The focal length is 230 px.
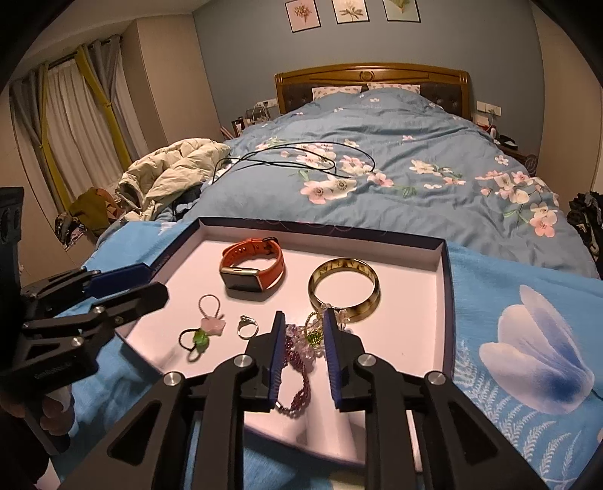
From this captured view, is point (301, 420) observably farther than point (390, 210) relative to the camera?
No

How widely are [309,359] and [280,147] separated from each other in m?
0.661

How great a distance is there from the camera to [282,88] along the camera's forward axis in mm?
1819

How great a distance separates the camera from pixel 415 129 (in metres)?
0.864

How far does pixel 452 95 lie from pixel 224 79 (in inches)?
93.78

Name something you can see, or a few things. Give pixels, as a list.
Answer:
- tangled purple bead bracelet (297, 362)

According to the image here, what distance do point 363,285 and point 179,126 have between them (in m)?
2.661

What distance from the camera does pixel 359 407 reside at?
2.58 inches

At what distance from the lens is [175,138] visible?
193.8 cm

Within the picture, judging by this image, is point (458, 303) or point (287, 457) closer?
point (287, 457)

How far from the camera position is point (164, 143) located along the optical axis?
187.9 cm

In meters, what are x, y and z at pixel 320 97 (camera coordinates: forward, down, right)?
(1.655, -1.431, 0.154)

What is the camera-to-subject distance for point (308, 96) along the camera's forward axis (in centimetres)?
175.1

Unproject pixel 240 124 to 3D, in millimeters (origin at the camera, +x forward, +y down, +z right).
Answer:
(2070, -1436, -661)

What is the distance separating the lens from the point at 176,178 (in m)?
0.697

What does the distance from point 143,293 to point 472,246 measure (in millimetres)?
438

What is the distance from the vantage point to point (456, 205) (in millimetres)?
450

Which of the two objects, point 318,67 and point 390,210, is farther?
point 318,67
